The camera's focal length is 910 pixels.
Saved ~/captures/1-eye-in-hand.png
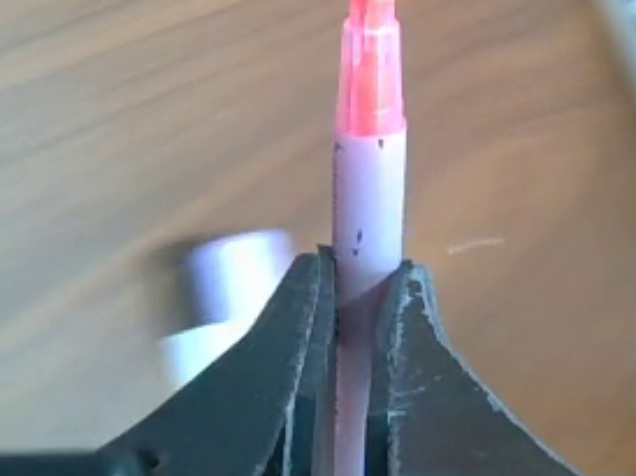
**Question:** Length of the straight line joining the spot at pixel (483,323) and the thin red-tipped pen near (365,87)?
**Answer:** 0.318 m.

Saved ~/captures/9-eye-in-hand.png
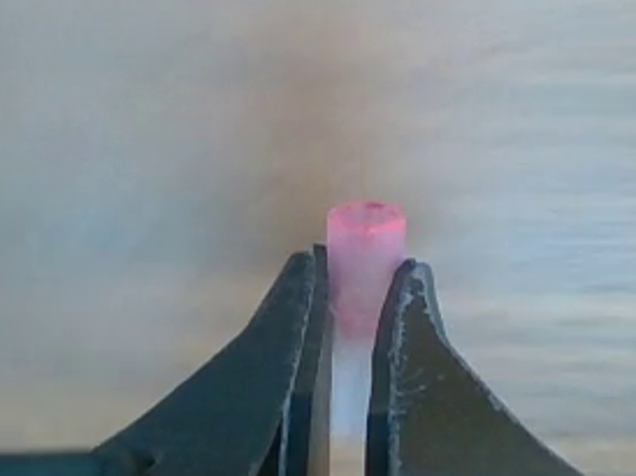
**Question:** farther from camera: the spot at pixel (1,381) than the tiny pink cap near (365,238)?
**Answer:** Yes.

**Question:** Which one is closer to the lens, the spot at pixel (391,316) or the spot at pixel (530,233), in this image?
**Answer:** The spot at pixel (391,316).

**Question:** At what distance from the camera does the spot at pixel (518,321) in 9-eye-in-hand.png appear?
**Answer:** 0.221 m.

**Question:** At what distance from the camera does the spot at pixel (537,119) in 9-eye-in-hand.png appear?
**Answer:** 0.208 m.

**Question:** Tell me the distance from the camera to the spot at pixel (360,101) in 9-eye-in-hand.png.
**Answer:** 0.207 m.

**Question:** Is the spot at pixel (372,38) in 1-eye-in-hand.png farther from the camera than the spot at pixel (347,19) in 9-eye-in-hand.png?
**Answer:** No.

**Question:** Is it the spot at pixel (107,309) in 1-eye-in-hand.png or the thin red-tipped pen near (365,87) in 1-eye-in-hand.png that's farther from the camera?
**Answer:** The spot at pixel (107,309) in 1-eye-in-hand.png.

